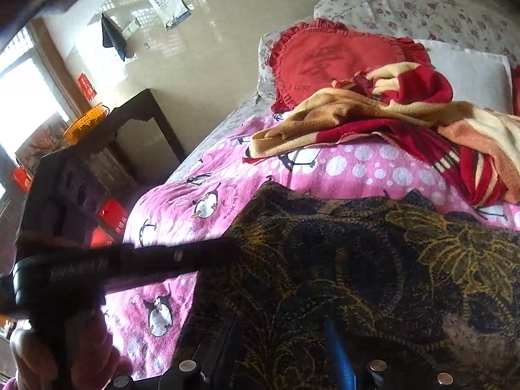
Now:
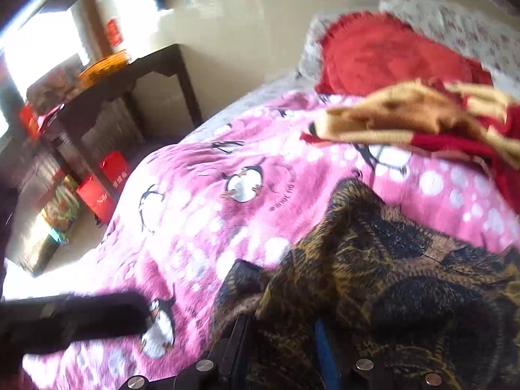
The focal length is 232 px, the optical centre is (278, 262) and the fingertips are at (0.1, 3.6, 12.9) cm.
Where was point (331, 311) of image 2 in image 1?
[255, 261]
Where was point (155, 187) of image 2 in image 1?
[149, 221]
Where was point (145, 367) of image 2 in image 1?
[153, 345]
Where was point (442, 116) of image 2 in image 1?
[336, 110]
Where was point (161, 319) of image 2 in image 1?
[163, 309]
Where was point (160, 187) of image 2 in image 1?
[152, 220]
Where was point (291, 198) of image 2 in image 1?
[236, 207]
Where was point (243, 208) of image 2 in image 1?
[207, 221]
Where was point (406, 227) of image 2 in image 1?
[306, 200]
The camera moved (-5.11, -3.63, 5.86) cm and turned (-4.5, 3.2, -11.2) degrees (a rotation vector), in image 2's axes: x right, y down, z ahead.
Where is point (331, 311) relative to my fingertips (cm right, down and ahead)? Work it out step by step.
Same point in image 1: (255, 261)
Lens distortion: small
With the camera's turn undone = (255, 261) rotated by (4.5, -3.2, 11.2) degrees = (244, 237)
Disparity in x = 244 - 331 = -87 px
Pixels from centre = 244 - 278 = -34 px
Depth = (focal length * move right - pixels from centre * move ahead) / disparity = (232 * (-5.11) - (-34) * 5.86) / (-87) = (-1185.52 - (-199.24)) / (-87) = -986.28 / (-87) = 11.3 cm
Right of the camera = (x - centre x) * depth / focal length = (331 - 278) * 11.3 / 232 = 2.6 cm
Down from the camera = (y - centre y) * depth / focal length = (311 - 262) * 11.3 / 232 = 2.4 cm
From the fingertips = (right, down, depth) - fingertips = (2.6, 2.4, 11.3) - (0.1, 3.6, 12.9) = (2.5, -1.2, -1.6) cm
Between the fingers? maybe
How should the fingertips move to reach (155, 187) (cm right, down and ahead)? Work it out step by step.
Same point in image 1: (149, 221)
Lens distortion: too large to triangulate
Estimated depth: about 21.2 cm
Right of the camera: about -13.0 cm
Down from the camera: about -7.9 cm
From the fingertips = (right, down, depth) - fingertips = (-13.0, -7.9, 21.2) - (0.1, 3.6, 12.9) = (-13.1, -11.5, 8.3) cm
Between the fingers? no
